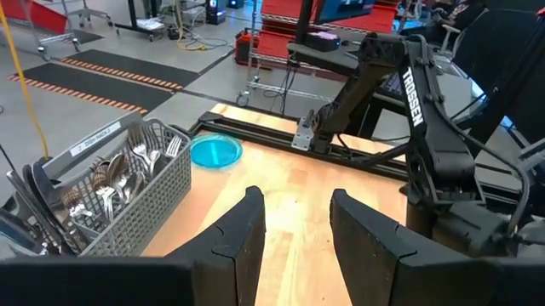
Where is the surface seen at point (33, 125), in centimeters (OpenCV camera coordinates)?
(-181.5, -23.1, 205.6)

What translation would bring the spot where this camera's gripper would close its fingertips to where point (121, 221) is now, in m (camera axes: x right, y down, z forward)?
(-0.238, 0.079, 0.299)

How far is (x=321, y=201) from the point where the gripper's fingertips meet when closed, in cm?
57.8

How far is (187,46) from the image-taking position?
3.880m

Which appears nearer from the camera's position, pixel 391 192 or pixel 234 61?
pixel 391 192

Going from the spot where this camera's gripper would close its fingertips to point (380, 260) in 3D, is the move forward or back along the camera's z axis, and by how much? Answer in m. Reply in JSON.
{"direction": "back", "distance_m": 0.042}

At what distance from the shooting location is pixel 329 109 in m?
0.699

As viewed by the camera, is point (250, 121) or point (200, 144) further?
point (250, 121)

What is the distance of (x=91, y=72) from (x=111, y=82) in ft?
1.098

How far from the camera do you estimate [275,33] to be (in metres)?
2.547

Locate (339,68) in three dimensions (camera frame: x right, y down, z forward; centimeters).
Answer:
(26.7, -36.3, 114.1)

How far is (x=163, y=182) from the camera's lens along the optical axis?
0.492 metres

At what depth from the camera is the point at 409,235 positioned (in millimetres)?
69

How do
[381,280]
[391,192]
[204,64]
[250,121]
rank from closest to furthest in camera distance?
[381,280], [391,192], [250,121], [204,64]

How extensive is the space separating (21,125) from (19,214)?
2337 millimetres

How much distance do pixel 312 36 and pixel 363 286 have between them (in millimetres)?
1257

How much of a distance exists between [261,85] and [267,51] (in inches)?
14.80

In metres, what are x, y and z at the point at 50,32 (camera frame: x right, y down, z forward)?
(-2.470, -1.361, 3.012)

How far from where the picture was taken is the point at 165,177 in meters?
0.494

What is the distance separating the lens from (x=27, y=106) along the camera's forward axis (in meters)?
2.228

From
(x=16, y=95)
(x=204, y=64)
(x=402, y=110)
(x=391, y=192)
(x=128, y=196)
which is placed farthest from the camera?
(x=204, y=64)

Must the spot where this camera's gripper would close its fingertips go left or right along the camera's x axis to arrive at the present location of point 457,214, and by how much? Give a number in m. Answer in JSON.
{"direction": "right", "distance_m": 0.209}

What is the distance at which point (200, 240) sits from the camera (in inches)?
2.57

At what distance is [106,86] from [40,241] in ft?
9.228

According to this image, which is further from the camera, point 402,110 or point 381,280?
point 402,110

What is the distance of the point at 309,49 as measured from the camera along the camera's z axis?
1.203 meters

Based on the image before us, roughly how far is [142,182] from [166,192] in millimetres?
55
